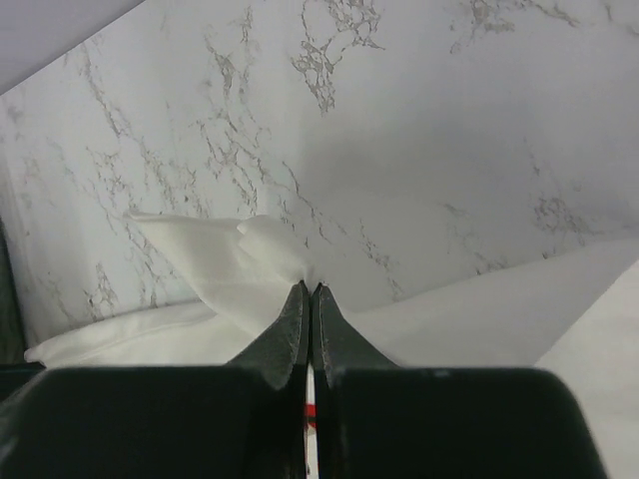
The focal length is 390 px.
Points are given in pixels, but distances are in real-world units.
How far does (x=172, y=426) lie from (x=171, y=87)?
1.163 feet

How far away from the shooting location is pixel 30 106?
1.465 ft

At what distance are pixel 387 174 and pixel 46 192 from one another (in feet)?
1.376

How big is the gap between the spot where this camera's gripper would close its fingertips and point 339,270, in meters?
0.130

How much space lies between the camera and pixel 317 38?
26.1 centimetres

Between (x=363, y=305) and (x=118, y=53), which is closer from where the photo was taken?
(x=363, y=305)

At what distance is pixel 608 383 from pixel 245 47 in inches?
12.45

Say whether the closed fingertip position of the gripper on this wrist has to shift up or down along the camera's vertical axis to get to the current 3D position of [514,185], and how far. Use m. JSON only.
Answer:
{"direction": "up", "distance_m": 0.051}

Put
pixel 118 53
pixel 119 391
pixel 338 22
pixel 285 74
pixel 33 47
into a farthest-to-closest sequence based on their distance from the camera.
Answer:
1. pixel 33 47
2. pixel 118 53
3. pixel 285 74
4. pixel 338 22
5. pixel 119 391

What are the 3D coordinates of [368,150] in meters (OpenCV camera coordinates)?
(0.033, -0.059, 0.255)

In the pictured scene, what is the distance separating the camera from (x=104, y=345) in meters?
0.439

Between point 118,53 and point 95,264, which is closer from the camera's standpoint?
point 118,53

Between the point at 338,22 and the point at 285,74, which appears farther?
the point at 285,74

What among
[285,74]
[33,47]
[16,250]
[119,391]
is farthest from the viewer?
[16,250]

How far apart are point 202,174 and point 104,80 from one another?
15.5cm

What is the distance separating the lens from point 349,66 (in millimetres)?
252

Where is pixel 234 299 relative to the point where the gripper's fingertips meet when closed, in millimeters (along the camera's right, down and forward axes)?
(-38, 8, 40)

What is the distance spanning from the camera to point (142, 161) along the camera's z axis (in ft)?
1.198

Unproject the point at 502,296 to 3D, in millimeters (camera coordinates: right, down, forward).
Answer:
(107, 33, 223)

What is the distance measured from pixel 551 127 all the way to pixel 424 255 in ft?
0.324

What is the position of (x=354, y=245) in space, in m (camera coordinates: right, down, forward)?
(0.026, 0.004, 0.269)

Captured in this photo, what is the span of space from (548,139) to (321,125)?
138 millimetres

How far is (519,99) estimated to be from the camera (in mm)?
209

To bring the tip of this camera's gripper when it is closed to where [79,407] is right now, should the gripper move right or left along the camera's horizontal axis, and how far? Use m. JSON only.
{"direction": "left", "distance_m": 0.018}

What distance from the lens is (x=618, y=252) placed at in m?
0.197

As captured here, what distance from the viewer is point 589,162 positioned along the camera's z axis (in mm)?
197

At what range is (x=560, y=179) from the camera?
205 millimetres
